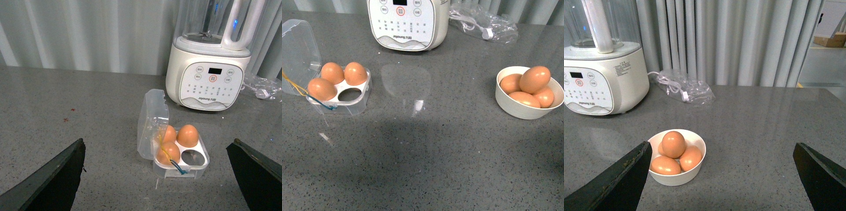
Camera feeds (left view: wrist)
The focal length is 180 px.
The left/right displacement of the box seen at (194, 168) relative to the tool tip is 8 cm right.
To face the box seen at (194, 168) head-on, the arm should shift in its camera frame down.
